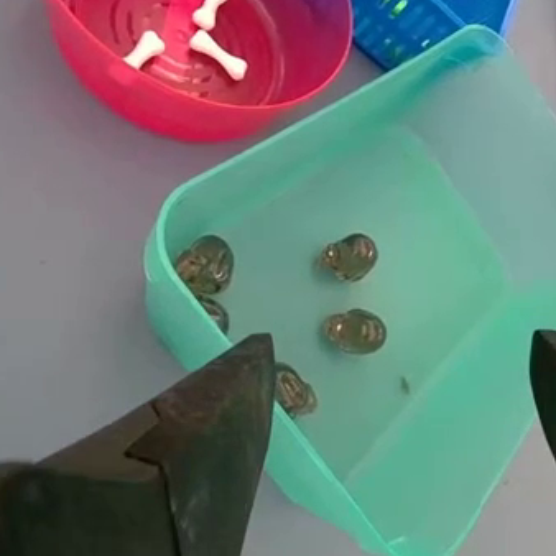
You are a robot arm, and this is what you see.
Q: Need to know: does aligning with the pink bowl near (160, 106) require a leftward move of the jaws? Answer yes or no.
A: Yes.
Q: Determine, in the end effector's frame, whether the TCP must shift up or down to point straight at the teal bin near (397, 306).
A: Down.
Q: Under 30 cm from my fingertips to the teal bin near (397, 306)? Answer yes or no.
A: Yes.
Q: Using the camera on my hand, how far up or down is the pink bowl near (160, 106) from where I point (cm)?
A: Up: 4.5 cm.
